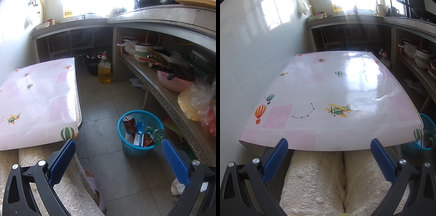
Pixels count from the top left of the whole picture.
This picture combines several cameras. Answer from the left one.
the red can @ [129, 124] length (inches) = 4.5
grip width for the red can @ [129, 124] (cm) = 6.0
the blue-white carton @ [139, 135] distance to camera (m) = 0.565
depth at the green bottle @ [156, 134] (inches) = 18.2
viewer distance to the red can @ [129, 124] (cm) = 55.4
